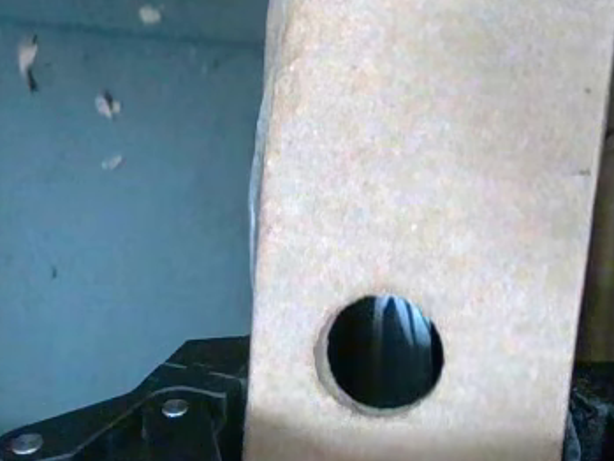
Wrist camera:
Locate the box with one point.
(x=440, y=166)
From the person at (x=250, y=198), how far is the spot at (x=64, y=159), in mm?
No person visible
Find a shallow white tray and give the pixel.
Not in the image
